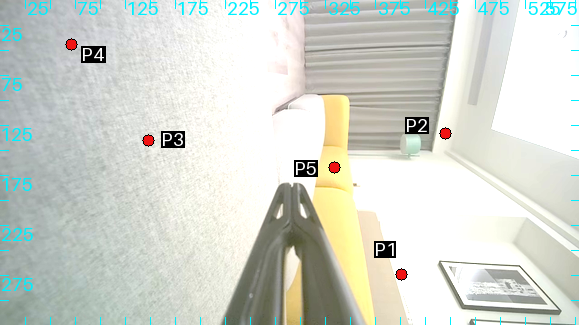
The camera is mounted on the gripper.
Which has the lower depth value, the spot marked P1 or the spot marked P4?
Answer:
The spot marked P4.
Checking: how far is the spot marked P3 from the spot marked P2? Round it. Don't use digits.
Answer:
Three hundred ninety-one centimetres.
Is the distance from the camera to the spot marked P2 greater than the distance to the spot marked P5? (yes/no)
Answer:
Yes.
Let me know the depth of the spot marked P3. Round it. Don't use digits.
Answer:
Thirteen centimetres.
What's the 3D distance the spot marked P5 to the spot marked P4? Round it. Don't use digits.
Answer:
Two hundred thirteen centimetres.
